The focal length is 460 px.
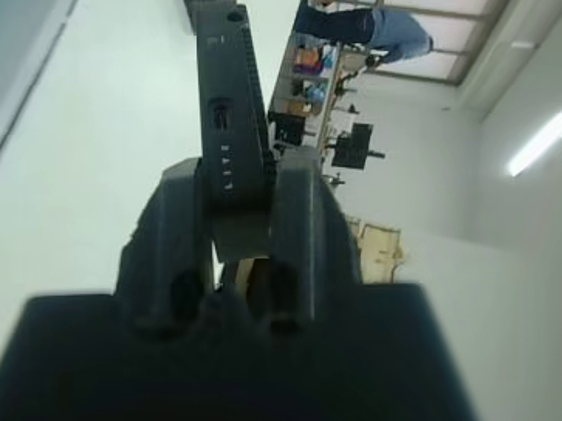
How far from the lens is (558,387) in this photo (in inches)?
133.56

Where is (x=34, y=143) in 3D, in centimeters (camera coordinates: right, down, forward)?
(-10.9, -3.0, 19.2)

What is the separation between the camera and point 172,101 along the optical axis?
13.53 inches

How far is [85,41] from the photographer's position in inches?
8.37

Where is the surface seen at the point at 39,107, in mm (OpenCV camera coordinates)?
(-105, -45, 189)

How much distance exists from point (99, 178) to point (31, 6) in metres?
0.123

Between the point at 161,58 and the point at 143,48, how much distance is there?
32mm

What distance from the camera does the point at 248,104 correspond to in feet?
0.400

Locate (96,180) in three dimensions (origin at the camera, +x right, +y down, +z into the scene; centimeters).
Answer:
(-10.6, -1.7, 25.6)

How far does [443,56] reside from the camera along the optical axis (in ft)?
18.194

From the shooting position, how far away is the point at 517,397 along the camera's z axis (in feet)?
11.053

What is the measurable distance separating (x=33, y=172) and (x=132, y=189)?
0.110m

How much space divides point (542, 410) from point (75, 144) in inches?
152.73

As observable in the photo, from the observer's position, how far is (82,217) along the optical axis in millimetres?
248

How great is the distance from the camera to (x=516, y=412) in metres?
3.332

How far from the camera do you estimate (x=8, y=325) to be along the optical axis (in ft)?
0.672

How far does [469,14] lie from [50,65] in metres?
5.712
